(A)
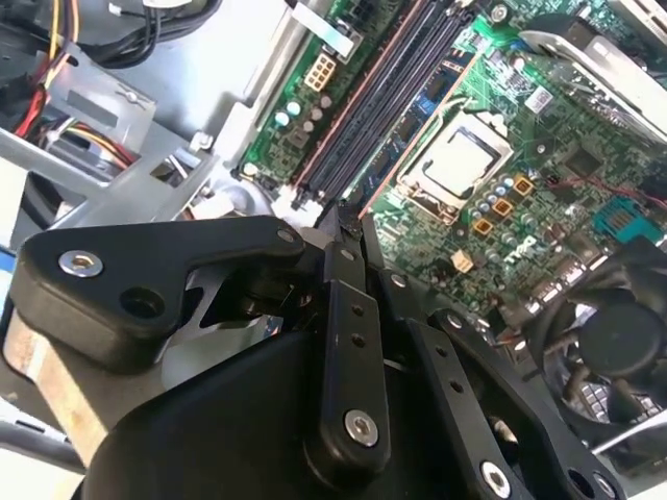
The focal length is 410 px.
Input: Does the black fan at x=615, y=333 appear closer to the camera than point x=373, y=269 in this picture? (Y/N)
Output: N
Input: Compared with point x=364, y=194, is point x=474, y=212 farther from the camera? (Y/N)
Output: Y
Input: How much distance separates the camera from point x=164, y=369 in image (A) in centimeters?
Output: 7.6
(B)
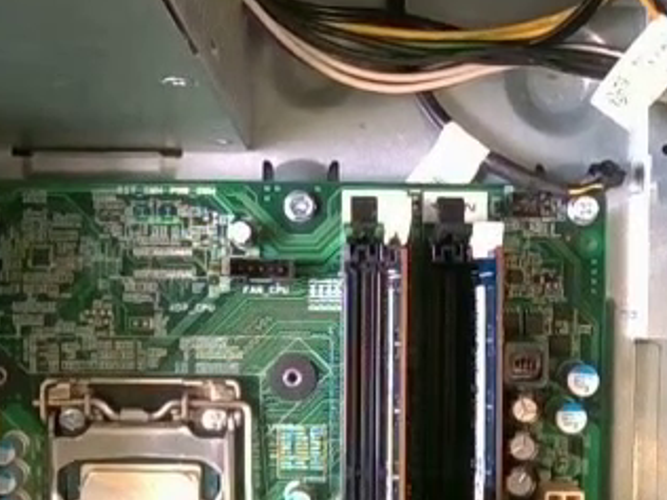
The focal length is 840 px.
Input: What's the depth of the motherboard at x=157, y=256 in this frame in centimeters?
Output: 21.4
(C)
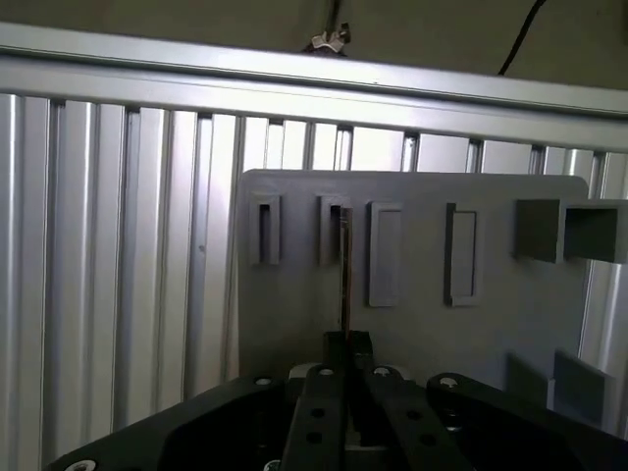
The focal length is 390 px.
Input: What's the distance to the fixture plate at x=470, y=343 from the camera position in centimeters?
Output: 22.9
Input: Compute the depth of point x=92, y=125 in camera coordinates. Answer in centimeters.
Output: 21.1
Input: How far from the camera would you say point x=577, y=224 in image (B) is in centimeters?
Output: 21.6
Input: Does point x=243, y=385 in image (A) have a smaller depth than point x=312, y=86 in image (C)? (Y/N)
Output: Y
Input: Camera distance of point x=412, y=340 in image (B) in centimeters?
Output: 20.0
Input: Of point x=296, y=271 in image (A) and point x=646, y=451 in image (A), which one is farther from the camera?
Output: point x=646, y=451 in image (A)
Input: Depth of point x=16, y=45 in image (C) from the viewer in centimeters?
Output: 20.1
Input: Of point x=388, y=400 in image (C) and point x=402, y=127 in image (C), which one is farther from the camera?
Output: point x=402, y=127 in image (C)
